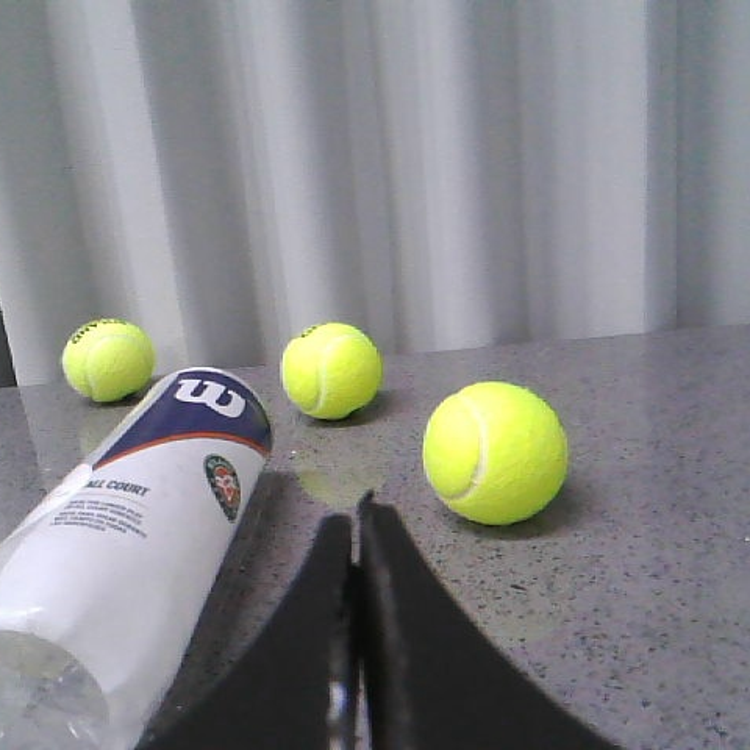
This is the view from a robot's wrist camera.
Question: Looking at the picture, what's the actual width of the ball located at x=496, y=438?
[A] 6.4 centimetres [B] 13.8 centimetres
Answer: A

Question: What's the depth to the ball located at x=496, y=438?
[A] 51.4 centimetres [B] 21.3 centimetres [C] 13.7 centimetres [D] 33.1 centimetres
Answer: D

